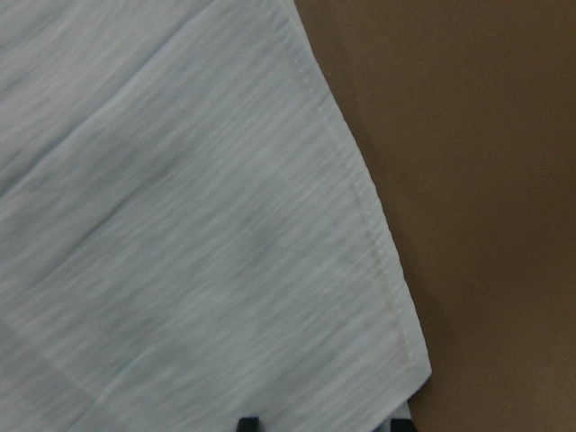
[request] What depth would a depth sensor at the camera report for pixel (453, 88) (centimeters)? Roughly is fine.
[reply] 15 centimeters
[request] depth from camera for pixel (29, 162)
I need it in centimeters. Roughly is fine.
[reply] 15 centimeters
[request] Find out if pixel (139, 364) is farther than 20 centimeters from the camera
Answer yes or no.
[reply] no
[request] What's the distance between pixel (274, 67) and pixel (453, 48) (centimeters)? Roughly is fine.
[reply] 7 centimeters
